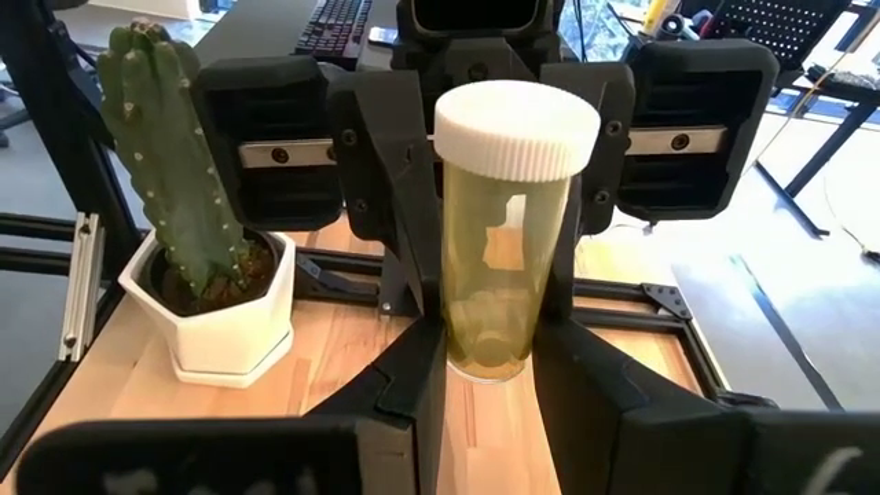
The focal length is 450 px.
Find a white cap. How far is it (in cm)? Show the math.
Pixel: (514, 125)
Opposite edges: (435, 119), (594, 142)
Span in pixels = √((594 - 435)² + (142 - 119)²) = 161 px
Actual span ≈ 2.6 cm
Depth = focal length × actual span / span in pixels = 450 × 2.6 / 161 = 7.3 cm
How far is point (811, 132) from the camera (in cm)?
329.2
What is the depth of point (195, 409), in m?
0.440
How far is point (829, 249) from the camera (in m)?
2.509
